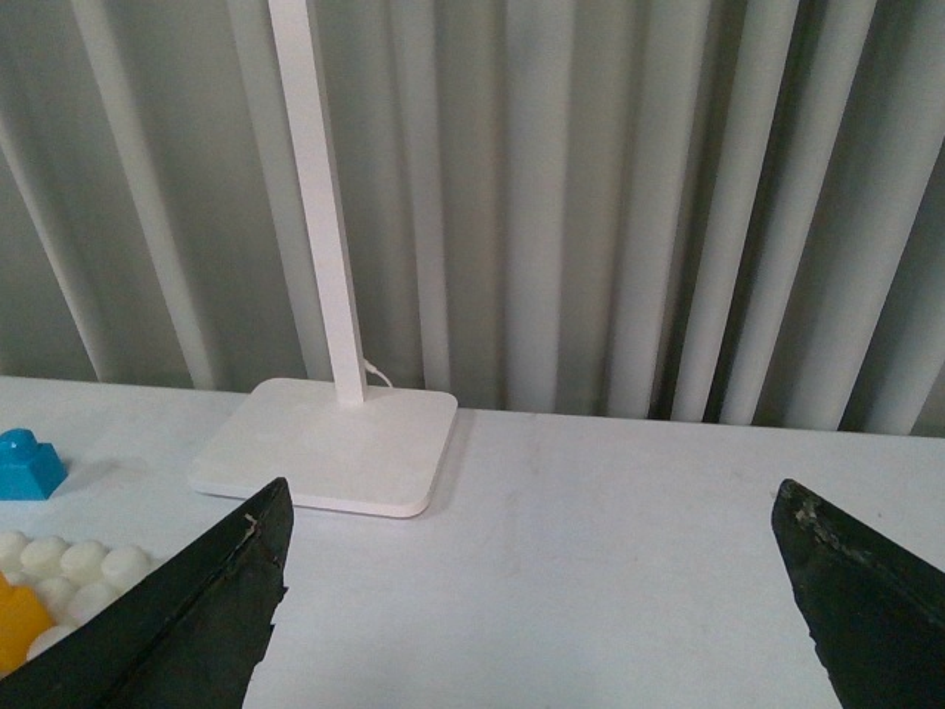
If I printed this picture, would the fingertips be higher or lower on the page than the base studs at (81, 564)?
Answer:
higher
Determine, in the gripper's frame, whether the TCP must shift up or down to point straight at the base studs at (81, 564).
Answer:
down
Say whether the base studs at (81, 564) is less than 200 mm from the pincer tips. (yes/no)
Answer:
no
